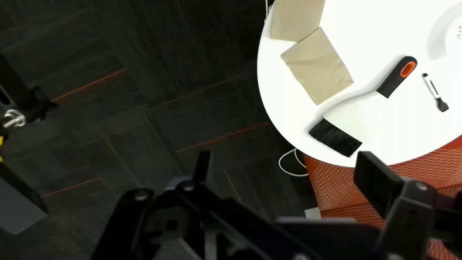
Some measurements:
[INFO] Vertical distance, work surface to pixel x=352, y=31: 0.000 metres
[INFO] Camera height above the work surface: 0.633 metres
